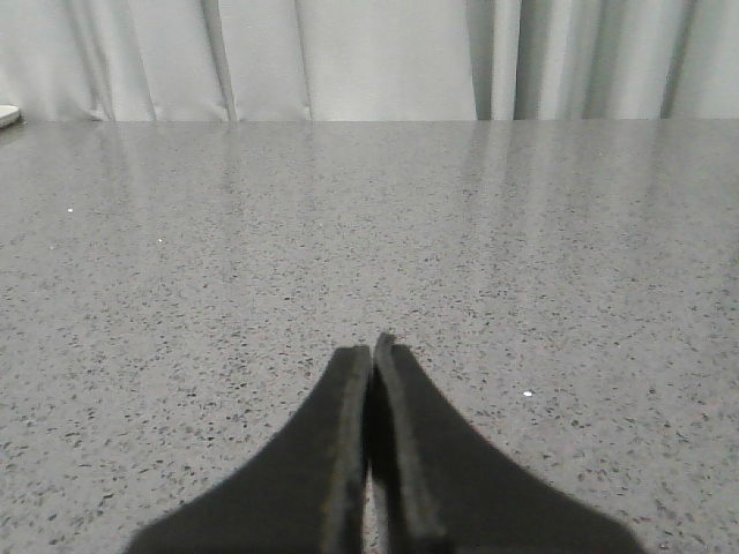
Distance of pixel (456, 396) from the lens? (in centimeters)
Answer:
22.8 cm
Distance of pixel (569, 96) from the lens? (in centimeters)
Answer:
67.7 cm
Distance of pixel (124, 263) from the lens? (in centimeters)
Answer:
33.8 cm
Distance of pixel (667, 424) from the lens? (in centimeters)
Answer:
21.4 cm
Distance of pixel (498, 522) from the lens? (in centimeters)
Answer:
6.1 cm
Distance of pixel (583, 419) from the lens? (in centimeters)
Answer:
21.6 cm
